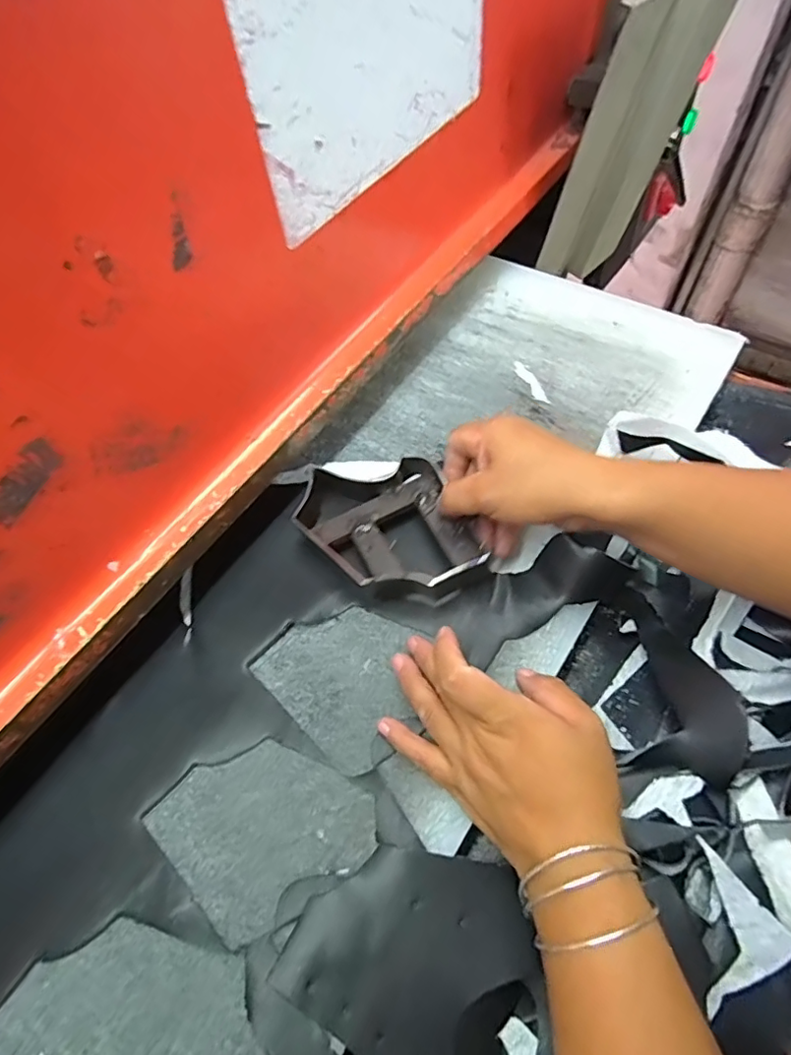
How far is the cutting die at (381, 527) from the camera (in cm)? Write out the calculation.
Opposite edges: (299, 527), (472, 528)
Actual size ≈ 13.2 cm
Size in the image = √((472 - 299)² + (528 - 527)²) = 173 px
Focal length ≈ 550 px
Depth = focal length · actual size / size in the image = 550 · 13.2 / 173 = 42.0 cm
